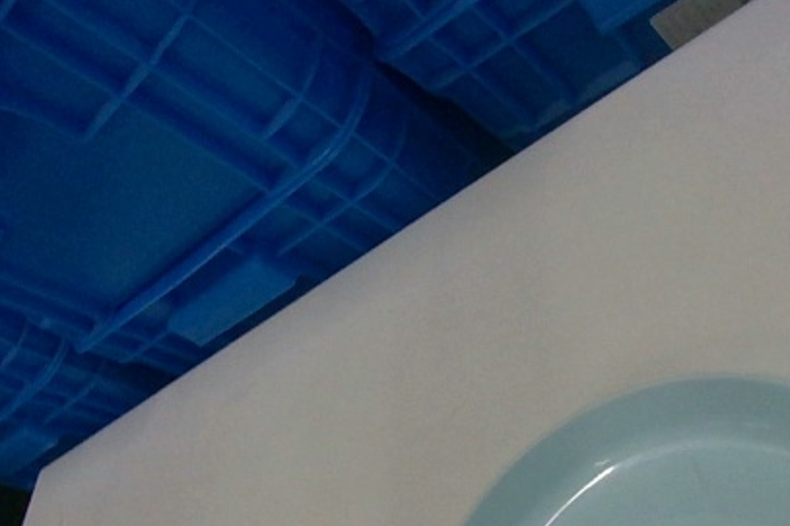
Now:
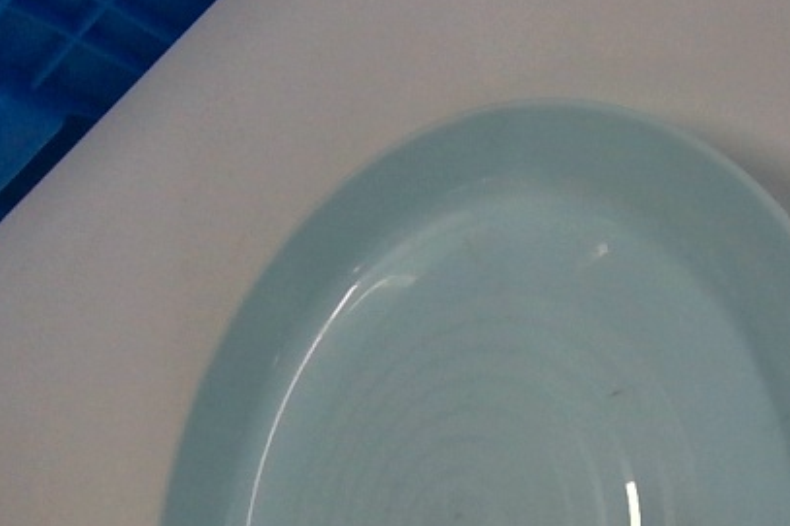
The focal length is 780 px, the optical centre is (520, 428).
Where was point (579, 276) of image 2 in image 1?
[788, 514]
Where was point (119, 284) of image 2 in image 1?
[345, 430]
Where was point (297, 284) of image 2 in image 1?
[537, 479]
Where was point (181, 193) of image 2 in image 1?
[408, 363]
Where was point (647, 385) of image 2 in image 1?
out of view
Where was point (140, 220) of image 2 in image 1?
[367, 378]
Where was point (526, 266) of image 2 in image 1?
[741, 496]
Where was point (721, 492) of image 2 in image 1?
out of view
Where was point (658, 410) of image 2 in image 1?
out of view
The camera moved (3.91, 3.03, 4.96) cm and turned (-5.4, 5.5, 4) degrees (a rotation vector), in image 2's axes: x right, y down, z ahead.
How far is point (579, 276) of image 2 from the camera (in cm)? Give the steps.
Match in image 1: (788, 514)
Lens distortion: small
With the camera's turn undone = (788, 514) rotated by (5.4, -5.5, -4) degrees = (708, 423)
Parallax in y = 423 - 276 = 147 px
Pixels from centre = 423 - 428 = -5 px
Depth = (focal length * move down - pixels from centre * move ahead) / parallax = (780 * 3.03 - (-5) * 4.96) / 147 = (2363.4 - (-24.8)) / 147 = 2388.2 / 147 = 16.2 cm
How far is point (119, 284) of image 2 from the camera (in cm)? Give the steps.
Match in image 1: (345, 430)
Lens distortion: small
With the camera's turn undone = (345, 430) rotated by (5.4, -5.5, -4) degrees = (262, 371)
Parallax in x = 262 - 119 = 143 px
Pixels from centre = 262 - 520 = -258 px
Depth = (focal length * move right - pixels from centre * move ahead) / parallax = (780 * 3.91 - (-258) * 4.96) / 143 = (3049.8 - (-1279.68)) / 143 = 4329.48 / 143 = 30.3 cm
